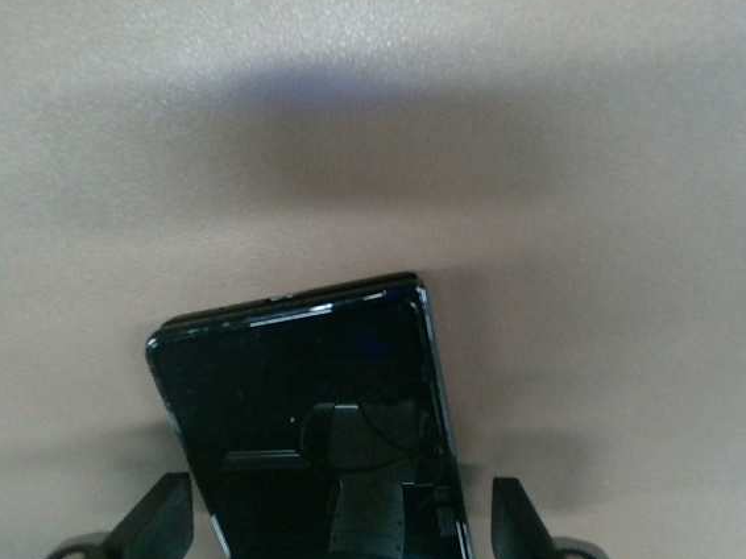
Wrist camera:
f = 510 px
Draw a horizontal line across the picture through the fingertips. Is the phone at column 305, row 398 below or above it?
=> above
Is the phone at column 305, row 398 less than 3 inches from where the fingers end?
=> yes
